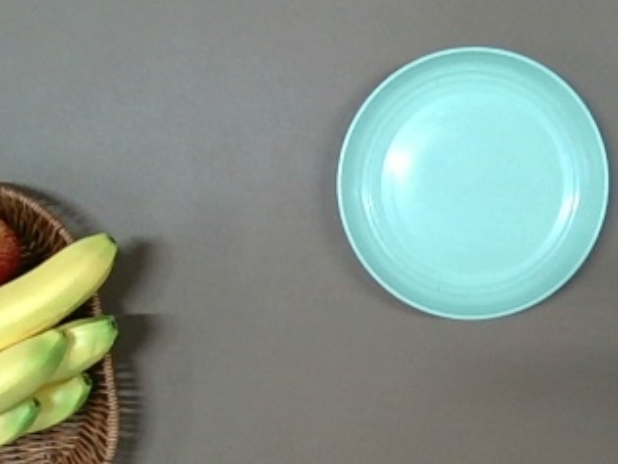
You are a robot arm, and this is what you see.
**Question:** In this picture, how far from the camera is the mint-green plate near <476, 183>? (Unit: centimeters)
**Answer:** About 56.5 centimeters

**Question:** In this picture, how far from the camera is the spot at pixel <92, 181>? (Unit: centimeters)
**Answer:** About 61.9 centimeters

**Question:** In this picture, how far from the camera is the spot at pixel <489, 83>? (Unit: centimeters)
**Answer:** About 55.5 centimeters

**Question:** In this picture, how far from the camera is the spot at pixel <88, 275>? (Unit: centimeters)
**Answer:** About 55.9 centimeters

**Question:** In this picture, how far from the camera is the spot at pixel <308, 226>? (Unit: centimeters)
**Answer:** About 59.4 centimeters

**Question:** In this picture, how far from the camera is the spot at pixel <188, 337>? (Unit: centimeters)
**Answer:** About 61.5 centimeters

